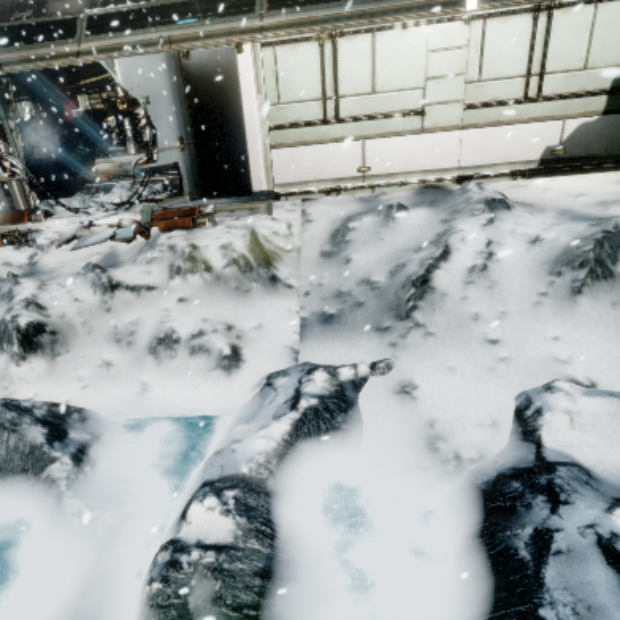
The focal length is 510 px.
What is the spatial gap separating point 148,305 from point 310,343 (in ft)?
8.02

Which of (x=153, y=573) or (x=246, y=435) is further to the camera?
(x=246, y=435)

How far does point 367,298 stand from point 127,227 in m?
4.81

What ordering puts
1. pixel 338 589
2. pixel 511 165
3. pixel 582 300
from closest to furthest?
pixel 338 589
pixel 582 300
pixel 511 165

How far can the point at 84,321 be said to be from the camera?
7.05 m

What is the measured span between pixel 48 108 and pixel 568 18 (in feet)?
55.9

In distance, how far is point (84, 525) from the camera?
15.1 feet

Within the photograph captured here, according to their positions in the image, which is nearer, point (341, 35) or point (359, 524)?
point (359, 524)

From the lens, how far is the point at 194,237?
8.25 m

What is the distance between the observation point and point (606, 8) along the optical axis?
30.5 feet

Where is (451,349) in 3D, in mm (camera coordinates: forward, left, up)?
(6390, -1688, -503)

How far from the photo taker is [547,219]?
819 cm

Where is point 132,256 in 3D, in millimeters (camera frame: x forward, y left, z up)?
(8546, 3089, 918)

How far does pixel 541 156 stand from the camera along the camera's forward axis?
33.9 ft

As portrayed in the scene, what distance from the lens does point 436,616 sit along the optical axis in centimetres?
391

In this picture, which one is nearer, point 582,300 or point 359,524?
point 359,524

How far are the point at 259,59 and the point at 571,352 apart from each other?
734 centimetres

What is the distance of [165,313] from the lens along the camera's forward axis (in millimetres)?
7113

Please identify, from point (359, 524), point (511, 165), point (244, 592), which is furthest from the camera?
point (511, 165)

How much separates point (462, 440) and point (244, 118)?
7520 mm

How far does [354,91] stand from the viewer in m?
9.76

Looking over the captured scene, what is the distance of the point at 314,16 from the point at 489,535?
9.15m

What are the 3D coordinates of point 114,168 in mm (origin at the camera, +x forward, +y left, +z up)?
(16463, 6495, 4636)
